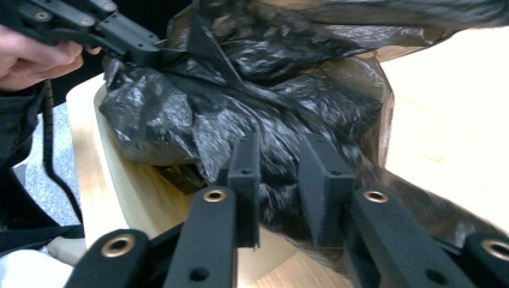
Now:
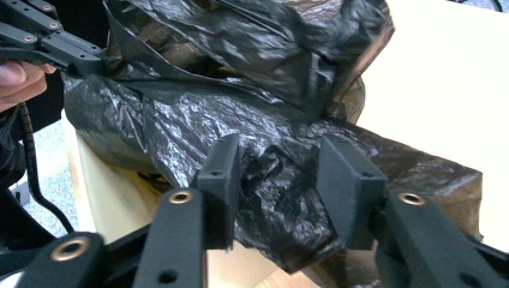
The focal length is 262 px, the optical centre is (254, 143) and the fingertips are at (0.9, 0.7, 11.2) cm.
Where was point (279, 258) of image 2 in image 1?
[289, 231]
